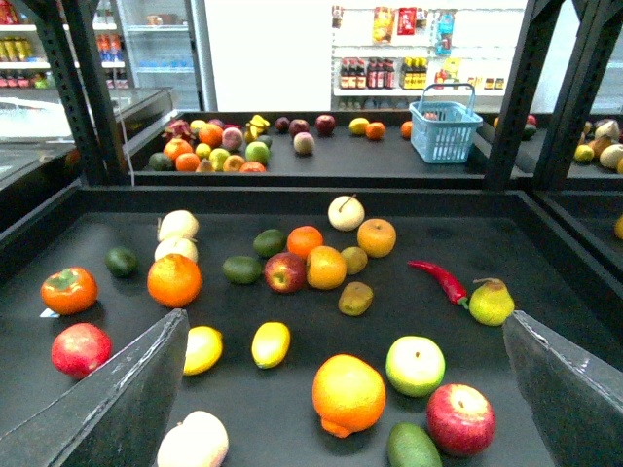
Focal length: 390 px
Is the red fruit at pixel (80, 348) out past 50 in from the camera?
=> no
Find the distance between the lemon at pixel (202, 348) and the camera. No need to be exact. Use a full sentence.
=> The camera sees the lemon at pixel (202, 348) at a depth of 23 in.
Find the depth of the large orange at pixel (348, 394). No need to be exact. Use a full sentence.
=> By my estimate, the large orange at pixel (348, 394) is 19 in from the camera.
Compare the spot at pixel (81, 206) with the spot at pixel (11, 313): which one is closer to the camera? Use a full sentence.
=> Measured from the camera, the closer of the spot at pixel (81, 206) and the spot at pixel (11, 313) is the spot at pixel (11, 313).
Where along the depth axis is the spot at pixel (305, 312), counting from the camera? No need to be exact. Use a full sentence.
=> The estimated depth of the spot at pixel (305, 312) from the camera is 29 in.
Check if the spot at pixel (458, 337) is closer to camera than the spot at pixel (388, 218).
=> yes
What is the depth value of the spot at pixel (594, 73)? No need to be exact. Use a full sentence.
=> In this image, the depth of the spot at pixel (594, 73) is roughly 37 in.
Given 100 in, is the spot at pixel (360, 125) nearer the camera than that?
=> yes
